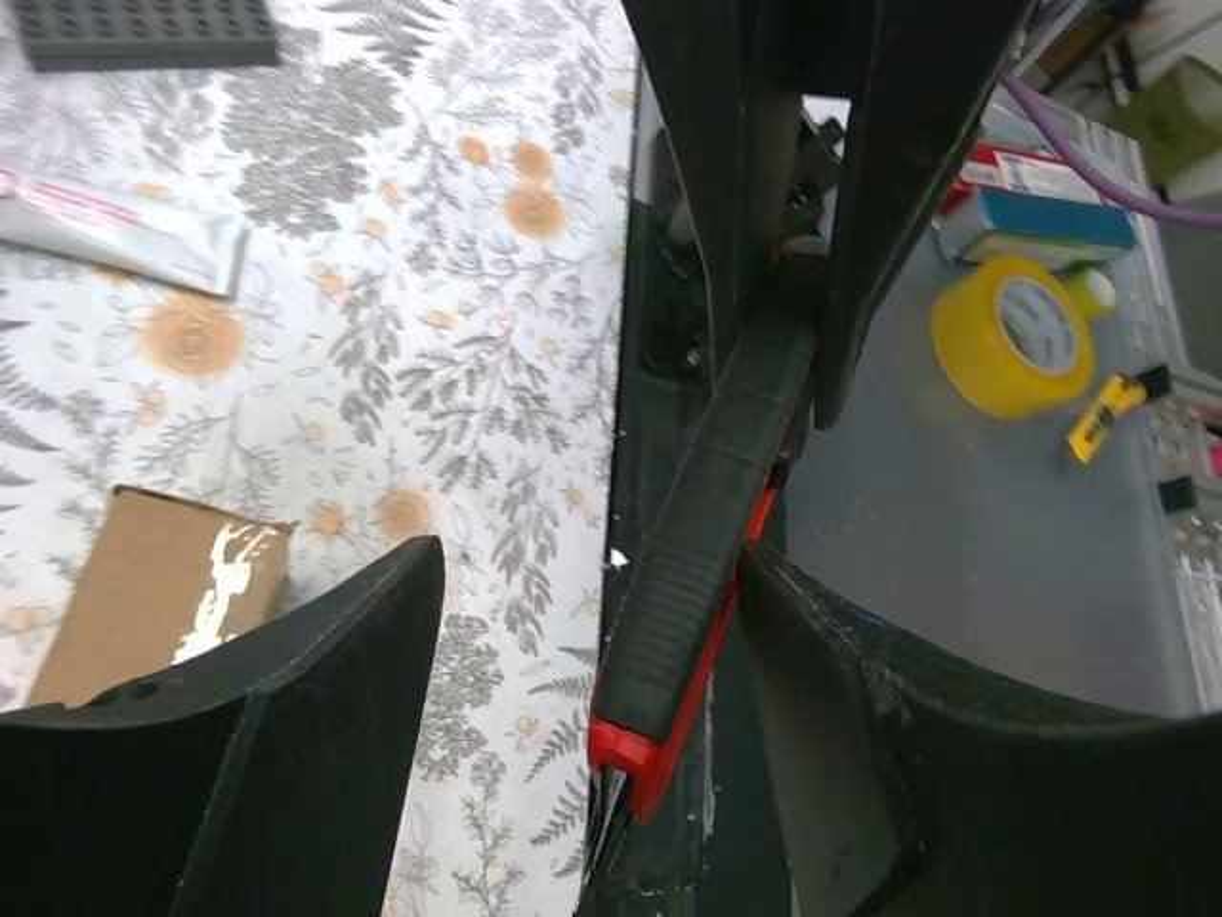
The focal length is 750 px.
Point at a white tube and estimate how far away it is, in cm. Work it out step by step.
Pixel: (126, 213)
Edge pixels: (110, 266), (125, 195)
Apparent size = sqrt((125 - 110)**2 + (266 - 195)**2) = 73 px
Physical size ~ 3.7 cm
Depth = focal length * physical size / apparent size = 750 * 3.7 / 73 = 38.0 cm
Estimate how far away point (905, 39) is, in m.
0.112
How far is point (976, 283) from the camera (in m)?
0.585
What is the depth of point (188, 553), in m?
0.262
